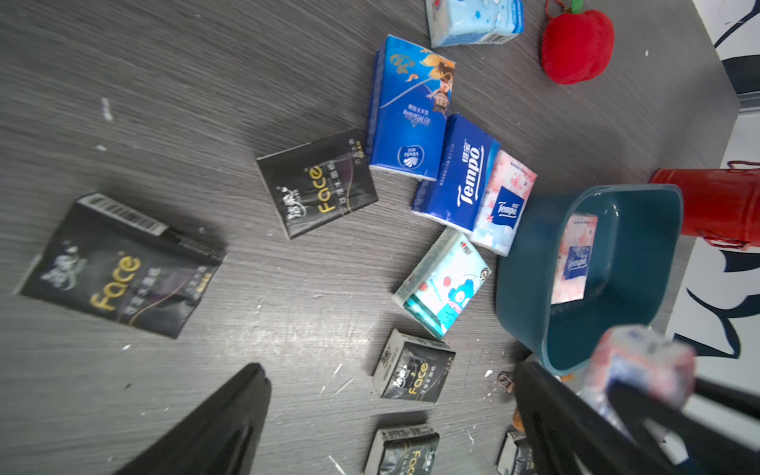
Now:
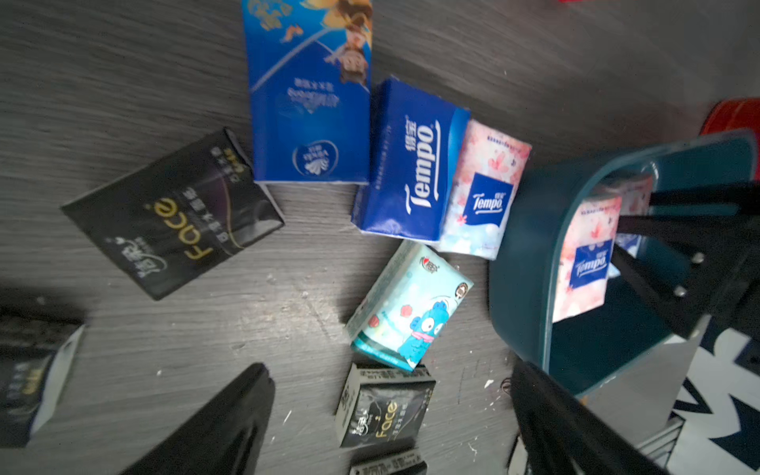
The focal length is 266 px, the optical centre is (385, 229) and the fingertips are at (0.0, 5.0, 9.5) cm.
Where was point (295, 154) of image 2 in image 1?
[399, 151]
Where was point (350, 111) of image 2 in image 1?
[434, 129]
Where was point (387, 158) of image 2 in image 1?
[450, 165]
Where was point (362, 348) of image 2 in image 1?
[412, 307]
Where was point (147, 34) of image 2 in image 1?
[314, 63]
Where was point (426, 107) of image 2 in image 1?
[476, 136]
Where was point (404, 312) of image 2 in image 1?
[445, 282]
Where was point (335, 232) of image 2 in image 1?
[398, 217]
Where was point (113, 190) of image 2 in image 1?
[289, 155]
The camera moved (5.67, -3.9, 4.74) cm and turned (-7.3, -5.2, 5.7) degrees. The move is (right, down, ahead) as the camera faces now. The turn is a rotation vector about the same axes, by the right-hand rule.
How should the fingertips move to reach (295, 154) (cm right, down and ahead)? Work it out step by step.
Match in image 1: (399, 151)
Lens distortion: small
Corrected for the turn = (399, 151) rotated by (7.3, 5.2, -5.7) degrees = (415, 109)
Disparity in x = 415 - 295 = 120 px
Pixels from centre = 415 - 385 = 30 px
Depth = (focal length · move right - pixels from centre · move ahead) / disparity = (266 · 5.67 - 30 · 4.74) / 120 = (1508.22 - 142.2) / 120 = 1366.02 / 120 = 11.4 cm
Right of the camera ≈ -3.9 cm
Down from the camera ≈ -3.0 cm
From the fingertips = (right, down, depth) - fingertips = (-3.9, -3.0, 11.4) - (0.0, 5.0, 9.5) = (-3.9, -8.0, 1.9) cm
Between the fingers? no
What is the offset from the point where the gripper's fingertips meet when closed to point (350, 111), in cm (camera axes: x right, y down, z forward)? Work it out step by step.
Match in image 1: (434, 129)
Lens distortion: small
Corrected for the turn = (434, 129) rotated by (7.3, 5.2, -5.7) degrees = (450, 79)
Disparity in x = 450 - 350 = 100 px
Pixels from centre = 450 - 385 = 65 px
Depth = (focal length · move right - pixels from centre · move ahead) / disparity = (266 · 5.67 - 65 · 4.74) / 100 = (1508.22 - 308.1) / 100 = 1200.12 / 100 = 12.0 cm
Right of the camera ≈ -1.6 cm
Down from the camera ≈ -5.0 cm
From the fingertips = (right, down, depth) - fingertips = (-1.6, -5.0, 12.0) - (0.0, 5.0, 9.5) = (-1.6, -10.0, 2.5) cm
Between the fingers? no
